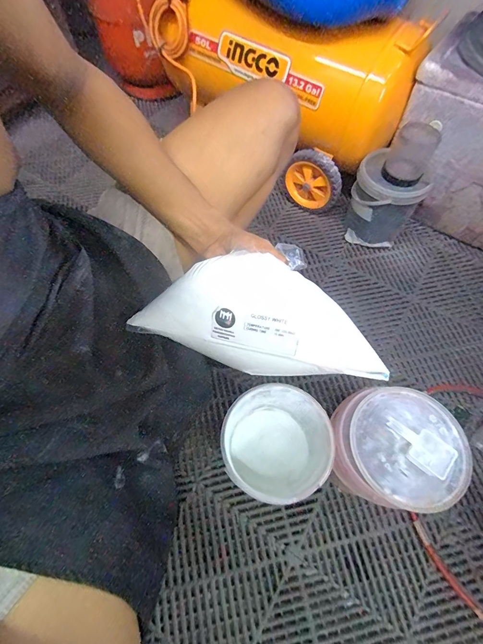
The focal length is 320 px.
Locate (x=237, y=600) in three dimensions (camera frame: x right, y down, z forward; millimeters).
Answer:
(-6, 436, 500)

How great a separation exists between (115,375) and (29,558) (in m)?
0.170

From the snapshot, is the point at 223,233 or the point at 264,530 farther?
the point at 264,530

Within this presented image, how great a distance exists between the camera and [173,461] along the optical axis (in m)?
0.581

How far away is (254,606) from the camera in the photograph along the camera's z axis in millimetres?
496

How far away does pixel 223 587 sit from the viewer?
50.4cm

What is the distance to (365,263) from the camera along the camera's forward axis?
0.811 metres

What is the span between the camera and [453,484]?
1.336ft

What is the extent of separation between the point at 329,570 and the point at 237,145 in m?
0.657

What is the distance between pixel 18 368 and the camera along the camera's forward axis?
301mm

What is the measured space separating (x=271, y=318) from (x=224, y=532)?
455mm

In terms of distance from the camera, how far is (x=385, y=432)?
438 mm

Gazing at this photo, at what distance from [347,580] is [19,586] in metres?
0.484

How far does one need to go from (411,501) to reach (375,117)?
759 millimetres

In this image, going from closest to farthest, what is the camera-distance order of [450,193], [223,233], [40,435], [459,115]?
[40,435] < [223,233] < [459,115] < [450,193]

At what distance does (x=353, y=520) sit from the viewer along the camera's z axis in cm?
54.7

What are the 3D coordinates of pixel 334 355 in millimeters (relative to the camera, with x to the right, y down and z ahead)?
(79, 29, 269)

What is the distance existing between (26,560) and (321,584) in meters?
0.457

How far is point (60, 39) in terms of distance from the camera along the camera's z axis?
29.9cm

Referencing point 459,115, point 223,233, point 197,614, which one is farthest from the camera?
point 459,115

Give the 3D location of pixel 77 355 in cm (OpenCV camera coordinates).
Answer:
(-17.1, 3.5, 33.3)

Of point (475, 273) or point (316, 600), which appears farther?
point (475, 273)

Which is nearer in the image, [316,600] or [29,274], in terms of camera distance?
[29,274]
